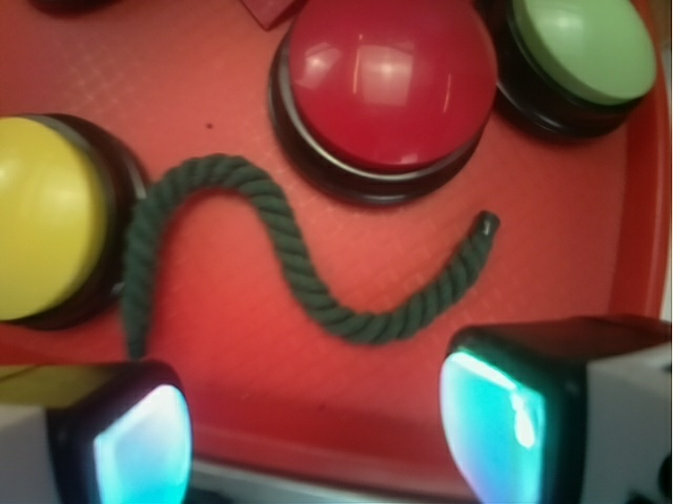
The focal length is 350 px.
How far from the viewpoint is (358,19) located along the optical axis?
110 millimetres

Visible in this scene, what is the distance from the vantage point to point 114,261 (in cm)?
12.2

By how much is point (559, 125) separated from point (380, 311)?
0.106m

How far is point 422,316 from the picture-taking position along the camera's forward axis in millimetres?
138

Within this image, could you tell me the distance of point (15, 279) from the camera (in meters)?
0.105

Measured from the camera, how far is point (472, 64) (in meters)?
0.114

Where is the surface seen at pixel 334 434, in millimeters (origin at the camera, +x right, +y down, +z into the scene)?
(6, 72, 138)

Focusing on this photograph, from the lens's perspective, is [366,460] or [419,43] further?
[366,460]

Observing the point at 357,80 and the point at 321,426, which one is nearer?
the point at 357,80

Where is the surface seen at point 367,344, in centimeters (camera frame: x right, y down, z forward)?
(2.0, 3.7, 14.4)

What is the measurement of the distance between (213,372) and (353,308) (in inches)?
2.48

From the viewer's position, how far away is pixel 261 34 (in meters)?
0.144

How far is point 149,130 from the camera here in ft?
0.461

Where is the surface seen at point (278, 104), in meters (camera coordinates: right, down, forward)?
(-0.015, -0.056, 0.125)

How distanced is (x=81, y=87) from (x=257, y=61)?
7.6 centimetres

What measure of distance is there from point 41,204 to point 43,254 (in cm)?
1.6

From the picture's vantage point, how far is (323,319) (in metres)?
0.136

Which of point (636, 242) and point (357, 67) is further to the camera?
point (636, 242)

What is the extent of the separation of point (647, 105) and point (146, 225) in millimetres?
227

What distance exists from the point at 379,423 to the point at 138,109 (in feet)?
0.545

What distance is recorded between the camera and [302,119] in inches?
4.65
